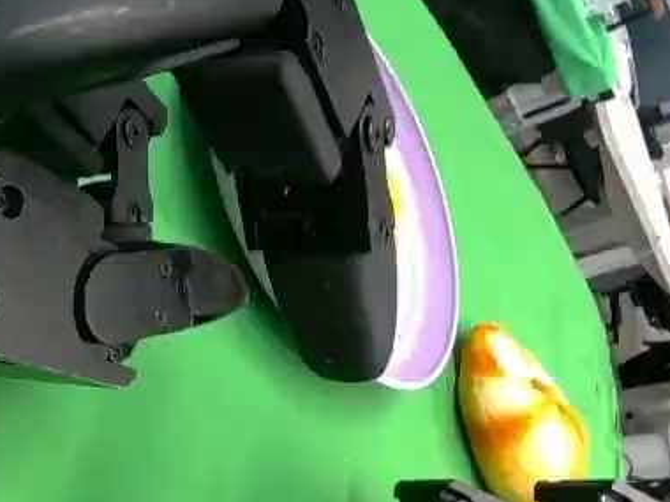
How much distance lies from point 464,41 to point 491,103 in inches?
4.61

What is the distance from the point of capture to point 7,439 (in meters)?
0.162

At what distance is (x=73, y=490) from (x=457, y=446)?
0.244 meters

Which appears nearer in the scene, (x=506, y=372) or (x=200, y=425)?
(x=200, y=425)

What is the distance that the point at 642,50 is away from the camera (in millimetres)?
1595

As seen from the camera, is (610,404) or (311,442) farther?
(610,404)

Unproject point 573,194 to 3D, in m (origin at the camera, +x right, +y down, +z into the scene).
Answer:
(1.180, -0.285, 3.500)

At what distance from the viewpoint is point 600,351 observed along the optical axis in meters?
0.756

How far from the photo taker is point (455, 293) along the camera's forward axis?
1.168 ft

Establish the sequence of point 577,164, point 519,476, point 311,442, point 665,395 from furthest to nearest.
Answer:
point 577,164 → point 665,395 → point 519,476 → point 311,442

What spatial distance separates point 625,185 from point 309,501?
1.092 meters

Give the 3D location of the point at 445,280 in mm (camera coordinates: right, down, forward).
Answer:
(56, 15, 359)

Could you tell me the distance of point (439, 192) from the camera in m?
0.375

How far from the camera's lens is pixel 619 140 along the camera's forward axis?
1191 mm

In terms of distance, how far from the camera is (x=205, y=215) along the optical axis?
24.8cm

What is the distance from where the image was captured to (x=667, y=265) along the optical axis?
130.2 cm

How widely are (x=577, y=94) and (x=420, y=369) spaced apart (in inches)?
33.00

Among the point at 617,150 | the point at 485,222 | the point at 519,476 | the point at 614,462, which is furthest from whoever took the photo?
the point at 617,150

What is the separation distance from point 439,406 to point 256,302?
0.153m

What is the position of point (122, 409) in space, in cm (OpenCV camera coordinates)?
(-5.9, 4.4, 19.3)

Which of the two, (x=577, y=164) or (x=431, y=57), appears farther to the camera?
(x=577, y=164)

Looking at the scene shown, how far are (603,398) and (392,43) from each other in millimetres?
414

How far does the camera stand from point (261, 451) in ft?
0.787
